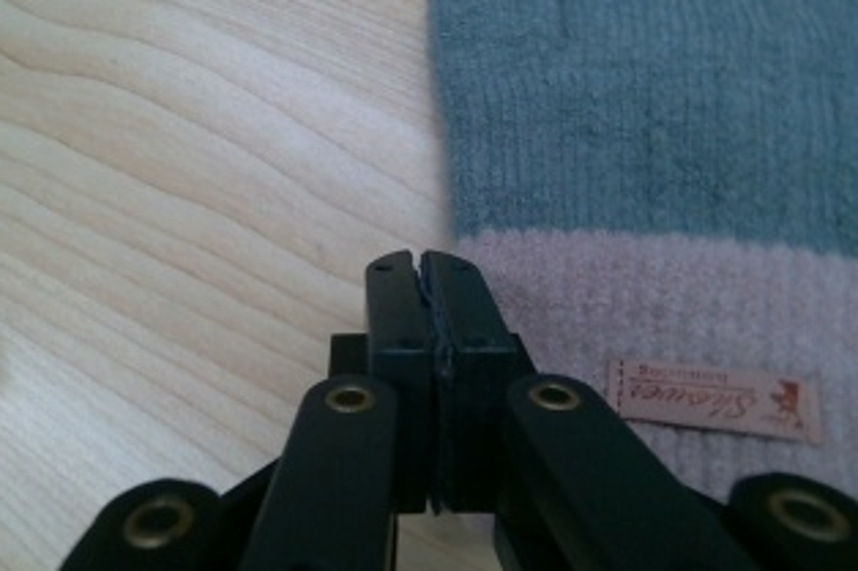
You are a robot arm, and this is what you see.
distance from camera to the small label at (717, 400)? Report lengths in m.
0.089 m
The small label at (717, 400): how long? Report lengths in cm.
3.0 cm
